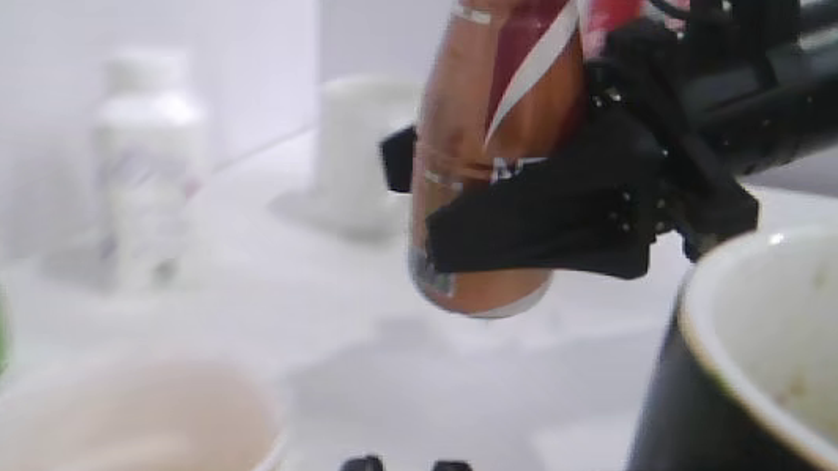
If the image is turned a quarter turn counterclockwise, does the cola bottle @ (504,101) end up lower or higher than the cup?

Higher

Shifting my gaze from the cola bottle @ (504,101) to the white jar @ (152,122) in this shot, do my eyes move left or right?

Left

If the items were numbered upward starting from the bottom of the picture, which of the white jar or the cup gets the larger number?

The white jar

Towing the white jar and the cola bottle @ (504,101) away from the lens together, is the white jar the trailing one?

No

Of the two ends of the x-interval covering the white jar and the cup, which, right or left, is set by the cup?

Right

